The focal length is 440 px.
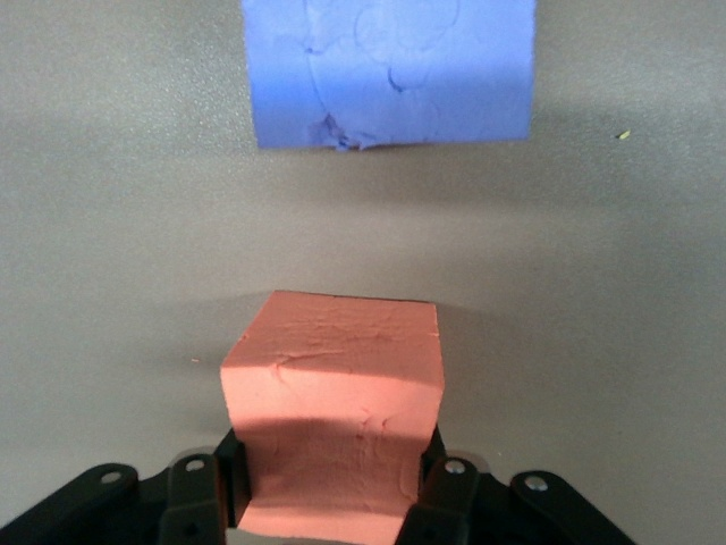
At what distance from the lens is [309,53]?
9.3 centimetres

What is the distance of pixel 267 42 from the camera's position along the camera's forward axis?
0.092 metres

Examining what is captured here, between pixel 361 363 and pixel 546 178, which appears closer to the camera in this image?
pixel 361 363

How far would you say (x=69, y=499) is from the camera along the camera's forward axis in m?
0.098

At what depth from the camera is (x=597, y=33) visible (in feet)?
0.460

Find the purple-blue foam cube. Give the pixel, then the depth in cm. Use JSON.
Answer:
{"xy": [389, 70], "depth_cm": 9.4}

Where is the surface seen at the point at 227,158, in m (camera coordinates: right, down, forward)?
(-0.050, -0.043, 0.157)

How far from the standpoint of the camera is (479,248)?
0.165 meters

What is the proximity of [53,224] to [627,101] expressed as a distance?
21.2 cm

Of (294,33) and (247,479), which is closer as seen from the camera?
(294,33)

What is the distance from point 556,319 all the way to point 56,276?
0.199m

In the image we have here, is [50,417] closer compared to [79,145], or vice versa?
[79,145]

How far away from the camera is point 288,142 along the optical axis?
99 mm

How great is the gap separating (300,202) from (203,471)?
0.306ft

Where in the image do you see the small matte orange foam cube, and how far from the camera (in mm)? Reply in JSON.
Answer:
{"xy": [336, 397], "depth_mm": 122}

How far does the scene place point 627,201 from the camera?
0.157 meters

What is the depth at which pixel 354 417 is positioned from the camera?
4.92 inches

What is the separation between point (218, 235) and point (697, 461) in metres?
0.224

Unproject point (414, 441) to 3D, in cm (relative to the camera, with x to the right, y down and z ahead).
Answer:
(1.4, 4.7, 12.7)
